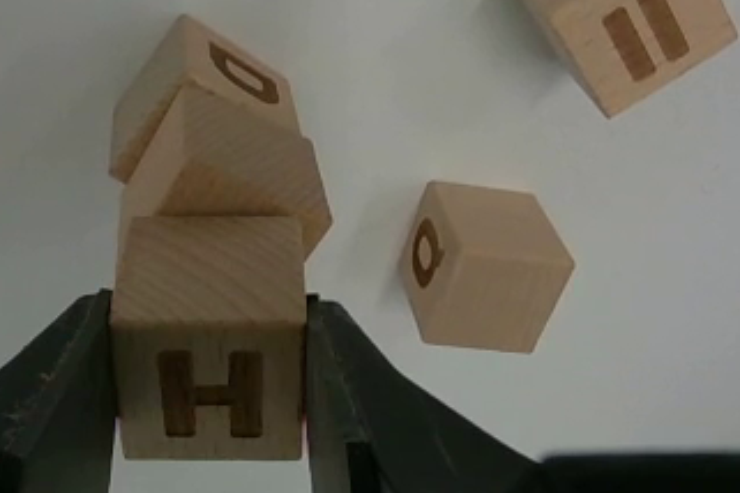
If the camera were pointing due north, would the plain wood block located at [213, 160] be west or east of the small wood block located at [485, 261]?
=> west
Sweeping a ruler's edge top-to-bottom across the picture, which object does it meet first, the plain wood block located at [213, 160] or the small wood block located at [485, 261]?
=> the plain wood block
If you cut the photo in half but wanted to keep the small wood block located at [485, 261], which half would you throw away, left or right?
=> left
